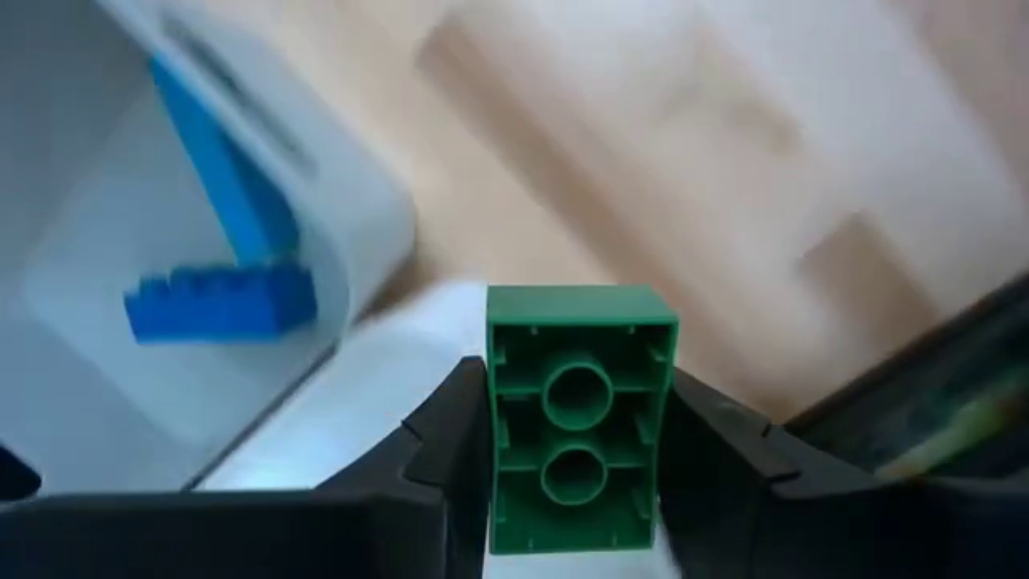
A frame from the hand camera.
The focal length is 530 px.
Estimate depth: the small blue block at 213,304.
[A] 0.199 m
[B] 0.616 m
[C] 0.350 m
A
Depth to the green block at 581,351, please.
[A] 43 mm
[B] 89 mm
B
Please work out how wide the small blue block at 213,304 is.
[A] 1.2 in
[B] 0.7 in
A
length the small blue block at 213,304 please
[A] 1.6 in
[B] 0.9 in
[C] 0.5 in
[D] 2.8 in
D
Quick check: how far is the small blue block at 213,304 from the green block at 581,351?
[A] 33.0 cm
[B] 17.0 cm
B
